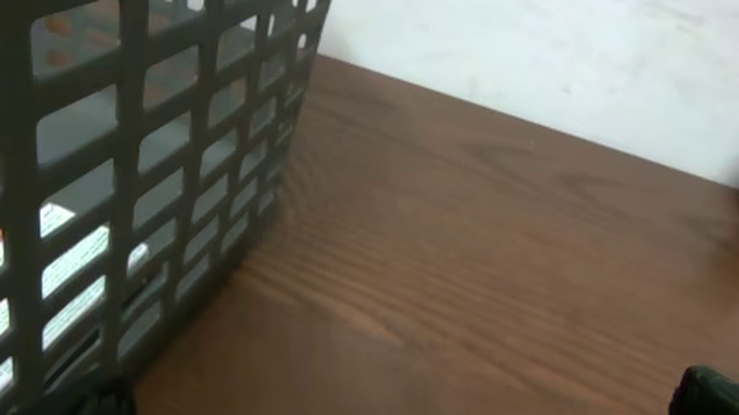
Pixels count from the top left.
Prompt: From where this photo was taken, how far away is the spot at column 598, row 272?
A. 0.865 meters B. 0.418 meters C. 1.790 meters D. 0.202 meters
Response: B

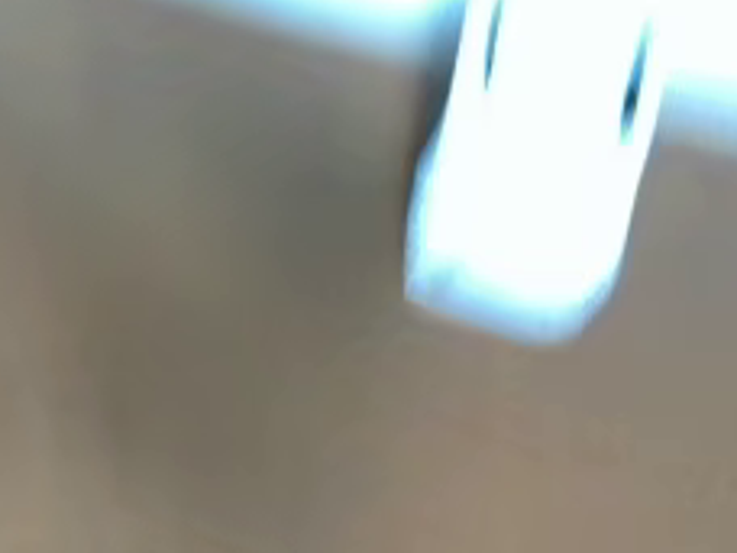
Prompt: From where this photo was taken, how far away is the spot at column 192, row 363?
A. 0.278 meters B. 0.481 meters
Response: B

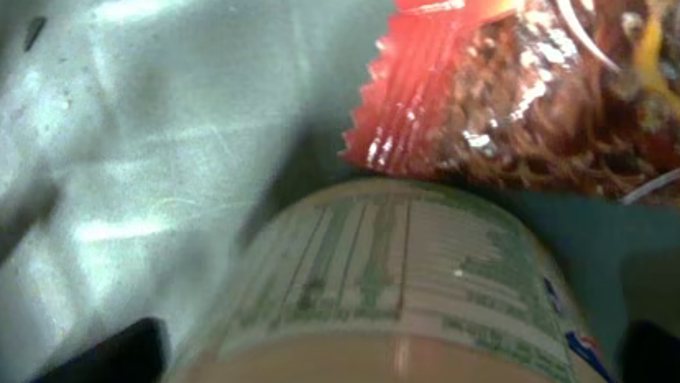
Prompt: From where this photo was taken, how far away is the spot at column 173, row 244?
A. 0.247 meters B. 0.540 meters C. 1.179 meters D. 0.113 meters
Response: D

